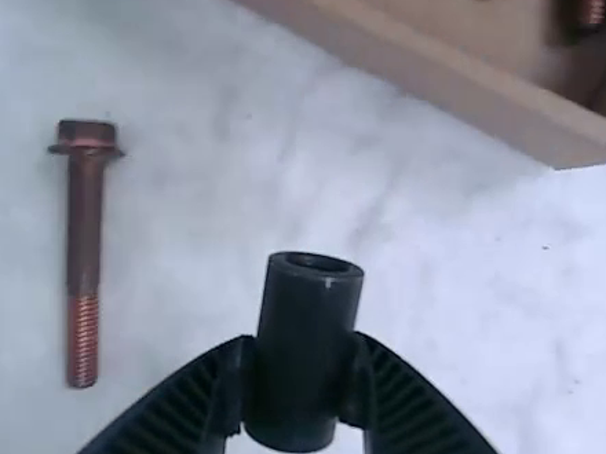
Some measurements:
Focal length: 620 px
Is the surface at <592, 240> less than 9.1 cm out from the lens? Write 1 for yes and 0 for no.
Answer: 0
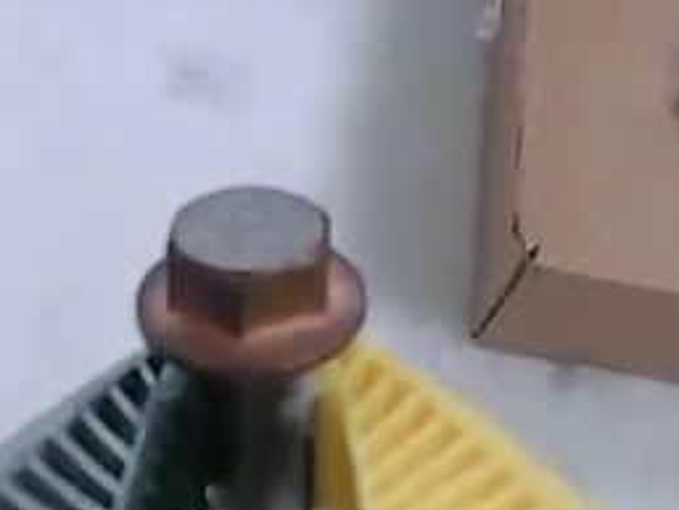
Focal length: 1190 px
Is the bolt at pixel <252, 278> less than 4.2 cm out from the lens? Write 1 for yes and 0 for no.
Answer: 0
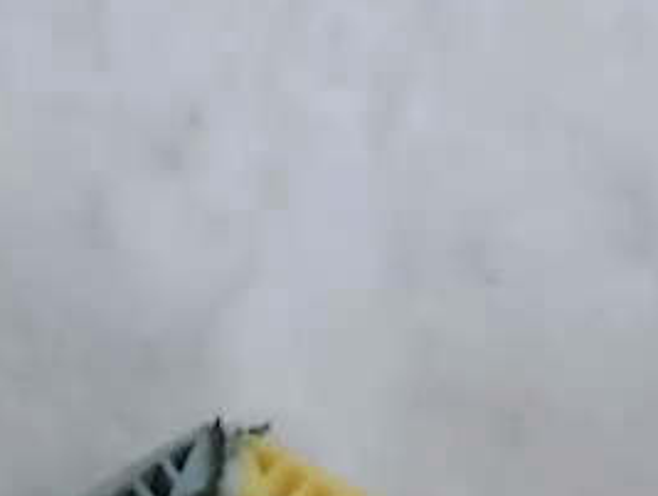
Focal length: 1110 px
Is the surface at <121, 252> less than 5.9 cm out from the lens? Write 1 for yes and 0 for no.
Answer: 0
